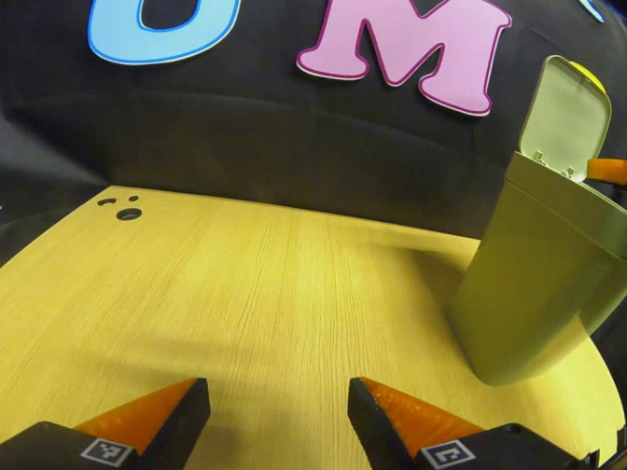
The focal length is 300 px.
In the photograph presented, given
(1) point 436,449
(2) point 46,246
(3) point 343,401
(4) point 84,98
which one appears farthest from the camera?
(4) point 84,98

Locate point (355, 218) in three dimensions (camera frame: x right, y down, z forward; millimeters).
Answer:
(96, -42, 667)

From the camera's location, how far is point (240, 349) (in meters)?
0.30

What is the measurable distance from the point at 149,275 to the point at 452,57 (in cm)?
65.3

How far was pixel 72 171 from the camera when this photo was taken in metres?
0.52

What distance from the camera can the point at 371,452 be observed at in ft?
0.31

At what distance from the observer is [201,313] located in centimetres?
33.9

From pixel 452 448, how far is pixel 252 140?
0.57 metres

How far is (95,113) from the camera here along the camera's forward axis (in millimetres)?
450

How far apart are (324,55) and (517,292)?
487 mm

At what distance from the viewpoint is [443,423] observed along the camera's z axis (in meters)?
0.09

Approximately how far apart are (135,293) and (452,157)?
24.05 inches

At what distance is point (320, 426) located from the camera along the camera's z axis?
0.765 ft

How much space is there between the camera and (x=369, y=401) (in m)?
0.12

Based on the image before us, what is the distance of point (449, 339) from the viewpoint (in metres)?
0.38

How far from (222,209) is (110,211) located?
24.8 cm

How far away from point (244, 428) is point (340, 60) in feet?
1.95

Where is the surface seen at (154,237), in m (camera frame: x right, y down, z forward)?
(-0.277, 0.001, 0.470)

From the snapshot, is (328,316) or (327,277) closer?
(328,316)

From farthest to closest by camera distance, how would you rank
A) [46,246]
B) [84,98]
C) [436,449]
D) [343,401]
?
1. [84,98]
2. [46,246]
3. [343,401]
4. [436,449]

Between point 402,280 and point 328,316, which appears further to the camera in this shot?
point 402,280

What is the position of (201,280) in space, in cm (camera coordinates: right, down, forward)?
(-15.9, 7.2, 39.8)
